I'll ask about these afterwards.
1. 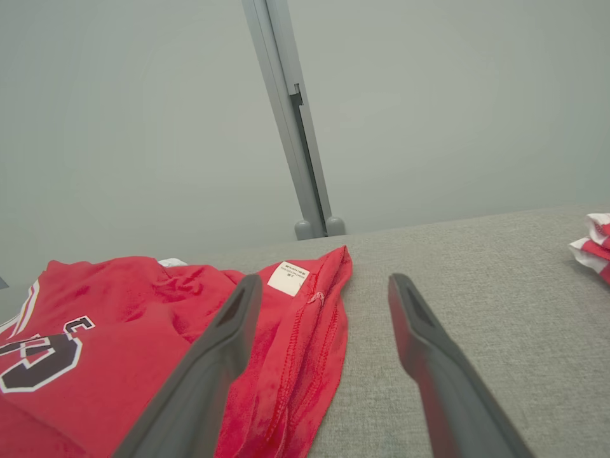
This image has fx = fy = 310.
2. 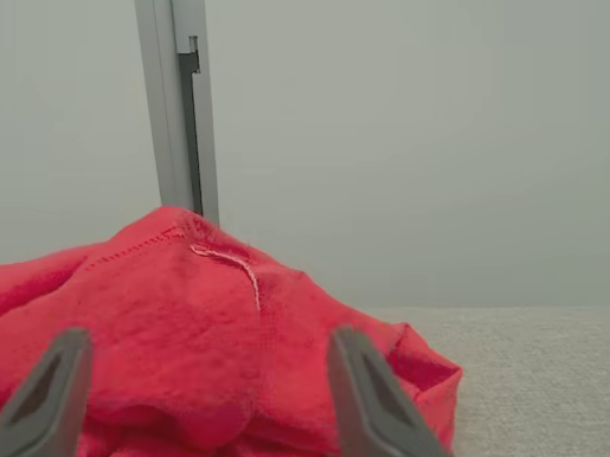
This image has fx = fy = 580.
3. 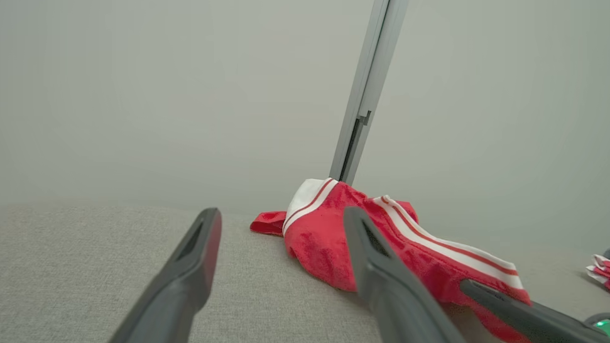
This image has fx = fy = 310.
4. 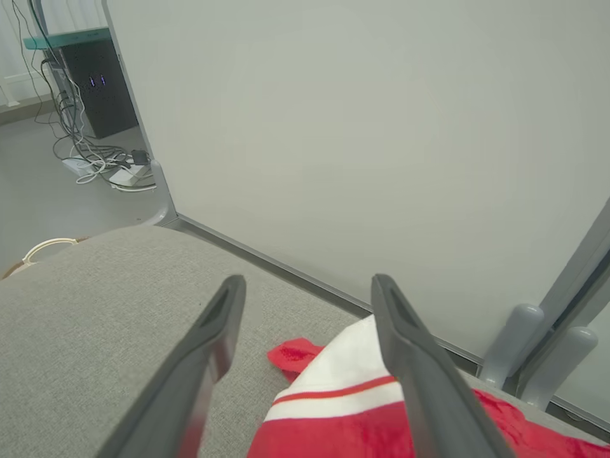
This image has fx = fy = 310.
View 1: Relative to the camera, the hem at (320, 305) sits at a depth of 8.4 in.
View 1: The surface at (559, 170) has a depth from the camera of 21.5 in.
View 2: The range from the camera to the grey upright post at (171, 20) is 23.1 in.
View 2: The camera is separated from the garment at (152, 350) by 6.4 in.
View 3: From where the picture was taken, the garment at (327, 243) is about 12.6 in away.
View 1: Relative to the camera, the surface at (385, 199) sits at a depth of 25.0 in.
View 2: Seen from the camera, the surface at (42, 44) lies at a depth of 22.8 in.
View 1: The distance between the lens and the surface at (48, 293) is 12.9 in.
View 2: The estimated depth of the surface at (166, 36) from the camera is 23.2 in.
